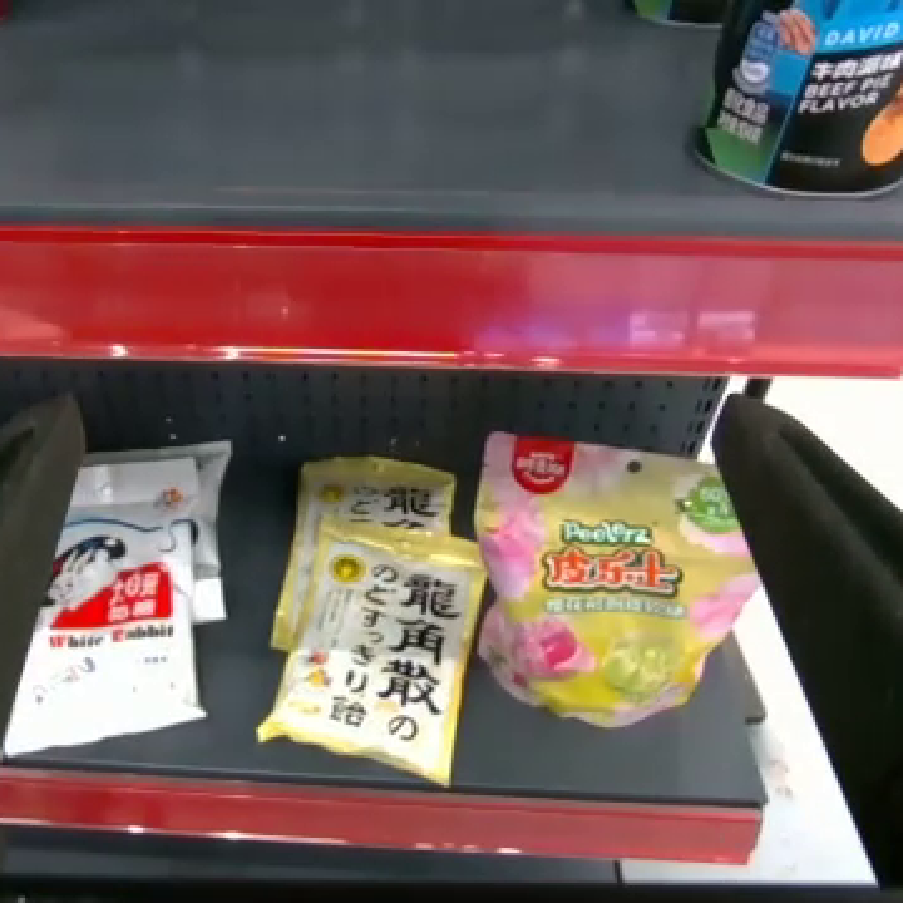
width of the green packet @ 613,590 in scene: 6.1 in
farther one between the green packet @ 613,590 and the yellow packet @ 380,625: the yellow packet
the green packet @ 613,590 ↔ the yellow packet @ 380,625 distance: 6.8 in
